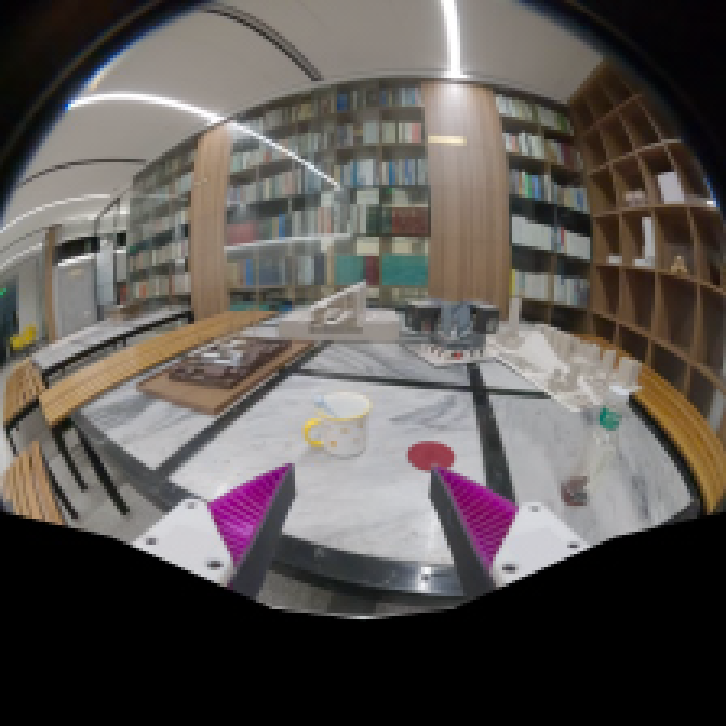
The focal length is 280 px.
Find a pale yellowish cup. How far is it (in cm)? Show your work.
Pixel: (335, 422)
Endpoints: (314, 419), (368, 428)
Apparent size = √((368 - 314)² + (428 - 419)²) = 55 px
Actual size ≈ 9.6 cm
Distance from the camera = focal length · actual size / apparent size = 280 · 9.6 / 55 = 48.9 cm
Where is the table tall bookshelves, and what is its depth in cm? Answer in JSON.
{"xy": [341, 202], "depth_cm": 238.7}
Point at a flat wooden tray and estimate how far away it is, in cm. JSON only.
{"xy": [228, 367], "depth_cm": 77.3}
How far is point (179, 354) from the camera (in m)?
1.124
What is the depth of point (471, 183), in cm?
202.5
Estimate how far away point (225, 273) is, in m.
2.886
